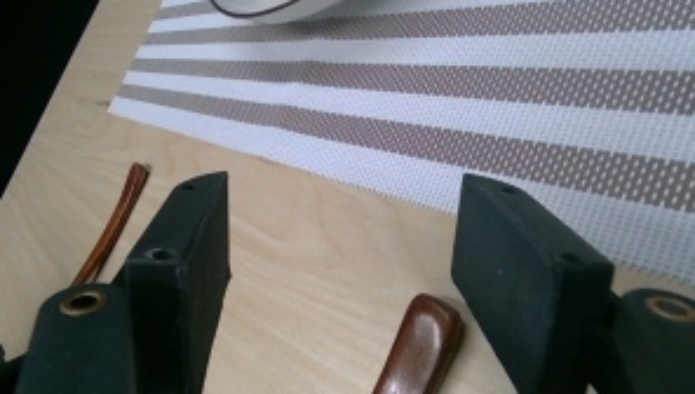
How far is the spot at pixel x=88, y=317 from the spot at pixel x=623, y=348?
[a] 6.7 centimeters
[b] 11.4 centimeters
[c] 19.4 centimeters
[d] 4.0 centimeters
a

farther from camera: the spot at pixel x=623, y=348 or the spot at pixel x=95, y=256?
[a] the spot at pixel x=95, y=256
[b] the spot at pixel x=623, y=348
a

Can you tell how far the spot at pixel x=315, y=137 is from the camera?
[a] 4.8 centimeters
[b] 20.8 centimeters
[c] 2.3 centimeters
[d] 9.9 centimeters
b

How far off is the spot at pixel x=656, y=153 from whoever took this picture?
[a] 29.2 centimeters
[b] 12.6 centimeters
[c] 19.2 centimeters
b

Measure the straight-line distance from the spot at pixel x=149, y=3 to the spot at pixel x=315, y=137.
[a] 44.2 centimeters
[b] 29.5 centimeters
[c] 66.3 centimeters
b

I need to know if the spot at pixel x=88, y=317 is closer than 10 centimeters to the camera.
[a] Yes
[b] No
a

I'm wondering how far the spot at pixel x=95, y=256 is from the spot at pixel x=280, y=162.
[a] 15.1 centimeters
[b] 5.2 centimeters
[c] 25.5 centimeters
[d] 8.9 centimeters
a

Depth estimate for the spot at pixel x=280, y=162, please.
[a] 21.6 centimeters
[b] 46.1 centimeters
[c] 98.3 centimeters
a

